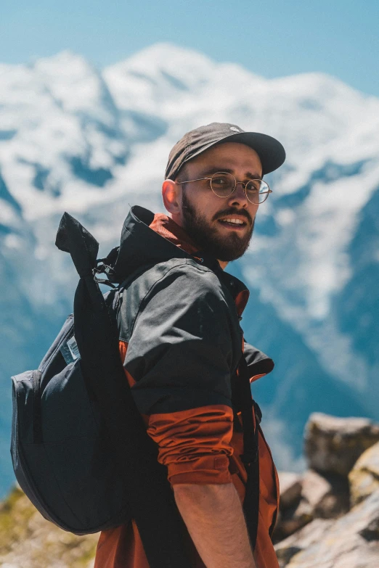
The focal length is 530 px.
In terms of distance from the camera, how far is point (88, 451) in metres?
1.29

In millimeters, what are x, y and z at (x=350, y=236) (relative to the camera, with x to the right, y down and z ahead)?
(12065, -3595, 40031)

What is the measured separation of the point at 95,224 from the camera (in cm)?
4022

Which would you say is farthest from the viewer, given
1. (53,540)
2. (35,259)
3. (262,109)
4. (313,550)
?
(262,109)

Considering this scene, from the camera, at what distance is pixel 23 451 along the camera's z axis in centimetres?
133

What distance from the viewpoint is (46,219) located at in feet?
135

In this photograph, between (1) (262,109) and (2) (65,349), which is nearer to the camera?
(2) (65,349)

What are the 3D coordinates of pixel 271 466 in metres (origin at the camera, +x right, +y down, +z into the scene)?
(0.26, 0.58, 1.68)

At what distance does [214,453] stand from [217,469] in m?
0.04

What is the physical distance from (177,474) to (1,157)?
43.5 m

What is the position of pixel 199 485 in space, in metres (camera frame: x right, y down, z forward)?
(0.02, 0.45, 1.19)

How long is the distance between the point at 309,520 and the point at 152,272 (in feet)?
16.6

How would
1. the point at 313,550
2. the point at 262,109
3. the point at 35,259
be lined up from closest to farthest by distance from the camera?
the point at 313,550 < the point at 35,259 < the point at 262,109

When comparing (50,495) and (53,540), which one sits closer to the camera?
(50,495)

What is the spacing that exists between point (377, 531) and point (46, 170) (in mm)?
42559

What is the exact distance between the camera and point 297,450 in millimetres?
42250

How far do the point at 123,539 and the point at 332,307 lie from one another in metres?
39.2

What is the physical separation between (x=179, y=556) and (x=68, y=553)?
4504 millimetres

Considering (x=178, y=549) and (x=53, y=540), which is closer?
(x=178, y=549)

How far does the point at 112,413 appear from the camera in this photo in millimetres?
1293

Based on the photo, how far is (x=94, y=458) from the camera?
130cm

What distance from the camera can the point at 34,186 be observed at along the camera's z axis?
137 feet

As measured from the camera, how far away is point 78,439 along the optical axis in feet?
4.25
